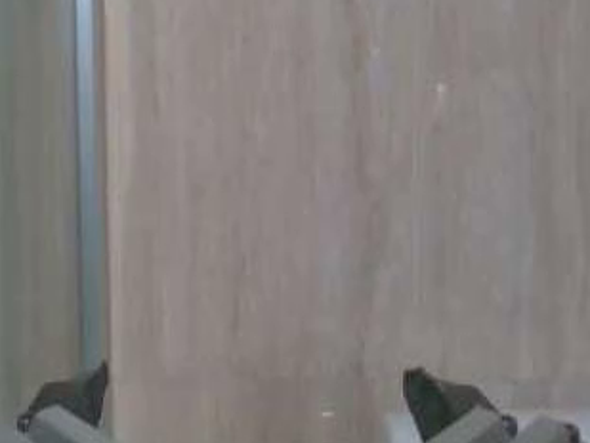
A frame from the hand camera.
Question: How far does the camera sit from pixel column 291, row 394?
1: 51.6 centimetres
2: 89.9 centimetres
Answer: 2

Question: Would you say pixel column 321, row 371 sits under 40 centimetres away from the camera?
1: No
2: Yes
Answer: 1

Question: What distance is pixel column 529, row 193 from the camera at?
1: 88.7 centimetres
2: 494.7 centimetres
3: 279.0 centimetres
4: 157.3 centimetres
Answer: 1

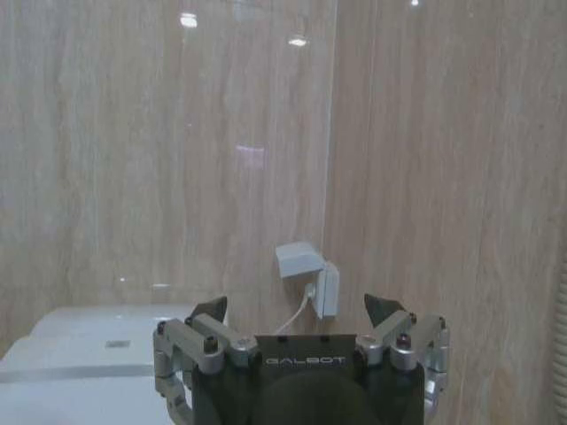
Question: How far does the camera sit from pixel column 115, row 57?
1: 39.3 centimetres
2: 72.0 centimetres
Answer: 2

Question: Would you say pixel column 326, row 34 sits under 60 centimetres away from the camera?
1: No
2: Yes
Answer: 1

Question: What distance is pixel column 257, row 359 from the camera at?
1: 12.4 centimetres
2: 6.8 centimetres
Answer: 1

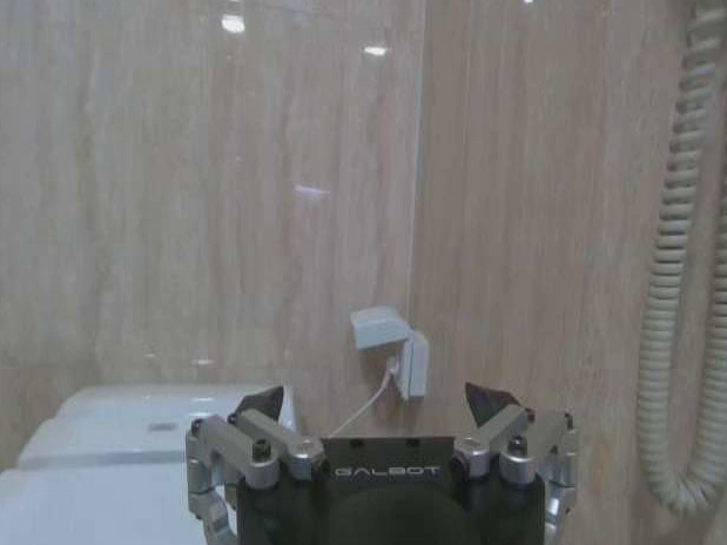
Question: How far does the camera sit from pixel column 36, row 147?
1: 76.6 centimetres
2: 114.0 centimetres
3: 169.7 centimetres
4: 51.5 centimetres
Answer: 1

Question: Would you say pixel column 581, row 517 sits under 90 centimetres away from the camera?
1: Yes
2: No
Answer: 1

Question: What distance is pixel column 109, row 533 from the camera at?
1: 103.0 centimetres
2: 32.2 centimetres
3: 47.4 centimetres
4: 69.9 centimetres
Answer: 3

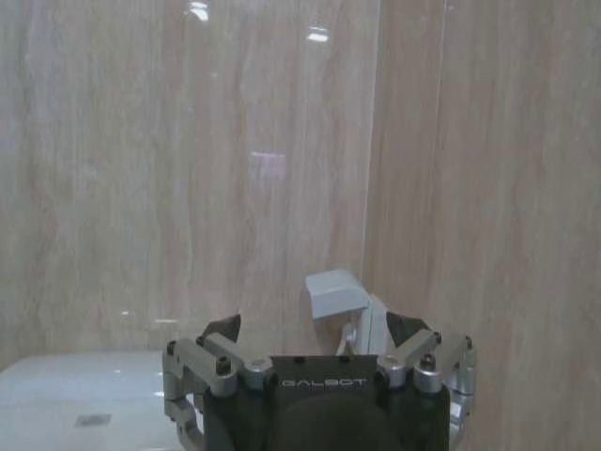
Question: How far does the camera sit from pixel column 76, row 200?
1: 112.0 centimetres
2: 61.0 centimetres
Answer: 2

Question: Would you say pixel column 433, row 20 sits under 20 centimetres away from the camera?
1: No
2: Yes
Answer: 1

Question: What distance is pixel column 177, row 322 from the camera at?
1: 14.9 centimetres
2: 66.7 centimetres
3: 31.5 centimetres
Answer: 2

